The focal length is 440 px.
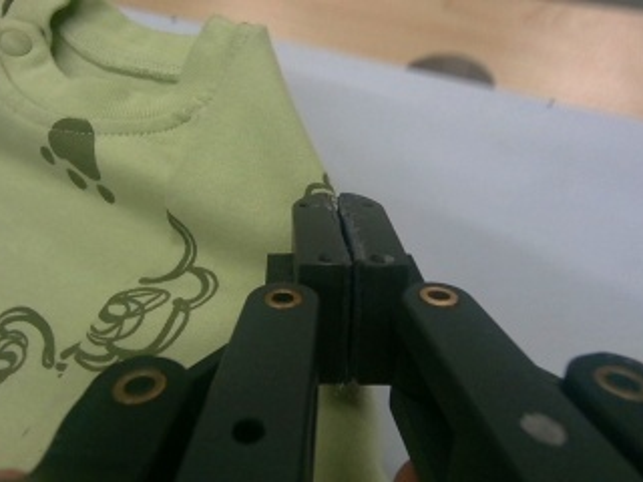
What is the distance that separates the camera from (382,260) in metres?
0.085

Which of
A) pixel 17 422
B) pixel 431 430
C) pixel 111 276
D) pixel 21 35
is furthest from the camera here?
pixel 21 35

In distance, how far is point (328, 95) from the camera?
0.209 m

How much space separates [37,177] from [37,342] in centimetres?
6.9

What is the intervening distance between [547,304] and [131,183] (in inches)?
5.90

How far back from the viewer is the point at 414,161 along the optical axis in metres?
0.184

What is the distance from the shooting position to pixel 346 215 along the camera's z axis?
0.340 ft

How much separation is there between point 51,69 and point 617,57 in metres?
0.267

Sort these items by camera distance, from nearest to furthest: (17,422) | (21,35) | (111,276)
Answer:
(17,422)
(111,276)
(21,35)

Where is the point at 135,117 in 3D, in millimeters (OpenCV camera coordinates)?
(-71, -47, 163)

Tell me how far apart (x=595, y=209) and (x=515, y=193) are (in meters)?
0.028

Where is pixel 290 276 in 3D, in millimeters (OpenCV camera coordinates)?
(-6, 7, 89)

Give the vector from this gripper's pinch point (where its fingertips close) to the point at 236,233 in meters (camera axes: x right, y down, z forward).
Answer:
(-0.030, -0.009, 0.021)

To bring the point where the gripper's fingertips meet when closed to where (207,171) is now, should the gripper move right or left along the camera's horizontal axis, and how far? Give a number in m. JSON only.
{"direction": "left", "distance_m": 0.042}

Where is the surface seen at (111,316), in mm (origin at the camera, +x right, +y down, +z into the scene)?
(-66, 24, 134)

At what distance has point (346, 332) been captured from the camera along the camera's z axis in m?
0.085

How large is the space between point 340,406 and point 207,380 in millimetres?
54

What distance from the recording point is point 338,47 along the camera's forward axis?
253mm

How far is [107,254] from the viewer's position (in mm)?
149

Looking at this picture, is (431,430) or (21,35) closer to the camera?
(431,430)

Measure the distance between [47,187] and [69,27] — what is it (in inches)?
2.76

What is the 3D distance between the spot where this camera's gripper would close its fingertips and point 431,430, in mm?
51

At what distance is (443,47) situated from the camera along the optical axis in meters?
0.245

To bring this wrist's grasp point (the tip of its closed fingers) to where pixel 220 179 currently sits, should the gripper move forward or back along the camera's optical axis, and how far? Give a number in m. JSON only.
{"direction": "forward", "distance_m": 0.027}

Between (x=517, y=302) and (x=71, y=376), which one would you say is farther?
(x=517, y=302)

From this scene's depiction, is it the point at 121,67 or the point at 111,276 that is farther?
the point at 121,67

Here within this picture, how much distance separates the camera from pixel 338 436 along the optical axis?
0.108m
